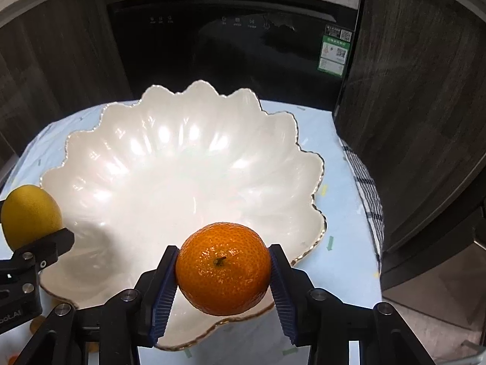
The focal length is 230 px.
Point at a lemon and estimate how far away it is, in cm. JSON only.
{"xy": [30, 217], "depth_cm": 11.7}
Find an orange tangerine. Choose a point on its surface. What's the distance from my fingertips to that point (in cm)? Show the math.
Where the fingertips would meet: pixel (225, 254), depth ~ 12.9 cm
Orange tangerine: pixel (224, 269), depth ~ 9.1 cm
Forward = object depth - fingertip depth = 9.1 - 12.9 = -3.8 cm
Right of the fingertips ~ -0.1 cm
Down from the fingertips ~ -0.4 cm
Straight-line distance = sqrt(forward**2 + right**2 + down**2) = sqrt((-3.8)**2 + (-0.1)**2 + (-0.4)**2) = 3.8 cm
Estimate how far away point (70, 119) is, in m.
0.369
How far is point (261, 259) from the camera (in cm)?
9.8
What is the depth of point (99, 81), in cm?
57.2
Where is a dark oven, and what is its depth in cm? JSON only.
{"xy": [235, 32], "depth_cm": 35.3}
